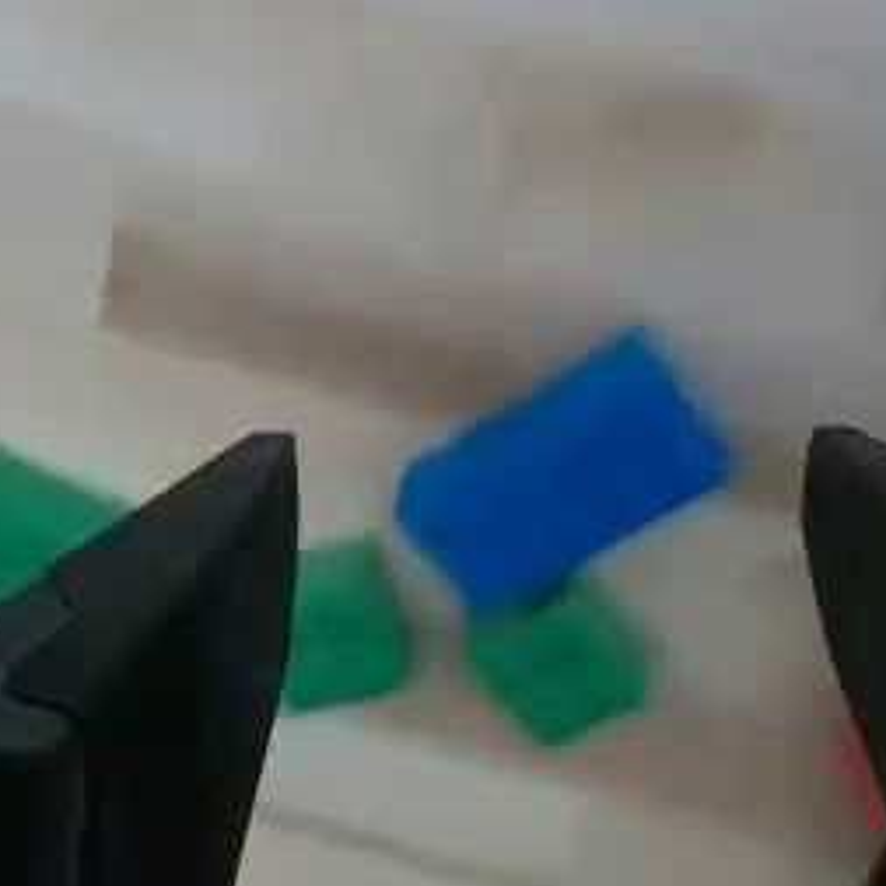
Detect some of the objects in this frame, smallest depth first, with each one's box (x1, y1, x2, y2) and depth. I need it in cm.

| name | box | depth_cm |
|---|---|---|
| blue block | [396, 329, 732, 613] | 23.0 |
| green block | [466, 581, 648, 746] | 25.2 |
| green block | [280, 536, 413, 714] | 25.9 |

